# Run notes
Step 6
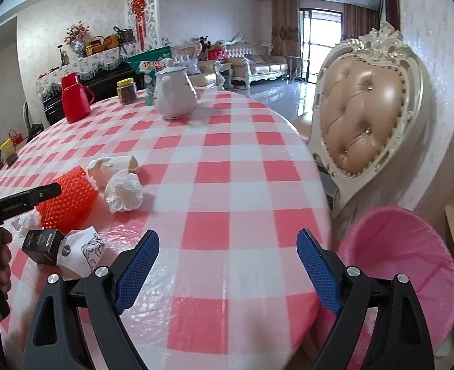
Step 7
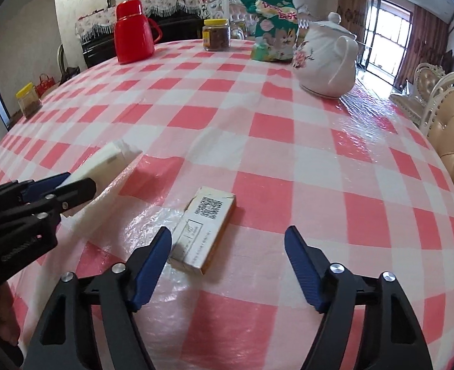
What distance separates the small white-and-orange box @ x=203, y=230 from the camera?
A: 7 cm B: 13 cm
B
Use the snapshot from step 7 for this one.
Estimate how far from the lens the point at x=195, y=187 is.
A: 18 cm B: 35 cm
A
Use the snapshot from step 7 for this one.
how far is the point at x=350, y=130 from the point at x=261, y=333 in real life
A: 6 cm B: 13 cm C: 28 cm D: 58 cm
C
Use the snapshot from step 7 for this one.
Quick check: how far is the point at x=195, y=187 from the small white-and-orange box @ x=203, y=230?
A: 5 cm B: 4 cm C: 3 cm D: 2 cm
A
